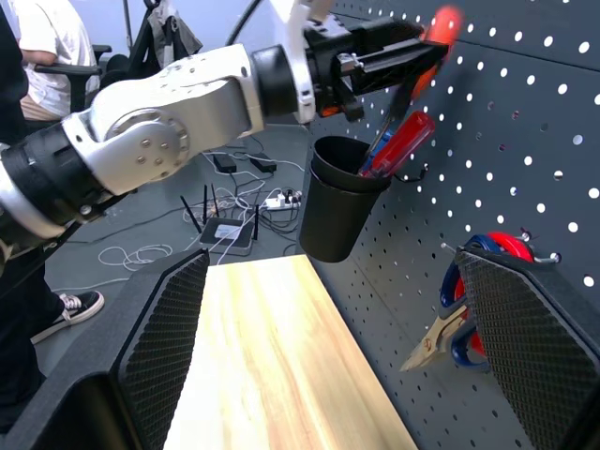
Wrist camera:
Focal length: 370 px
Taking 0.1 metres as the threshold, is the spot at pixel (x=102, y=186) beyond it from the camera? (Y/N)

Y

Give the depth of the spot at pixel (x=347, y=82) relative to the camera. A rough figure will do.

approximately 0.26 metres

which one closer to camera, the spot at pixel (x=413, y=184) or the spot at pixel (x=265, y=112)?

the spot at pixel (x=265, y=112)

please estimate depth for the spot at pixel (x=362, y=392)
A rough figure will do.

approximately 0.45 metres

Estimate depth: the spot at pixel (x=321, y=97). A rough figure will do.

approximately 0.26 metres

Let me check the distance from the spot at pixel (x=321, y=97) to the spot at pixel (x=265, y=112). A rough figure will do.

approximately 0.04 metres

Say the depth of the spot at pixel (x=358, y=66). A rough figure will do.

approximately 0.25 metres

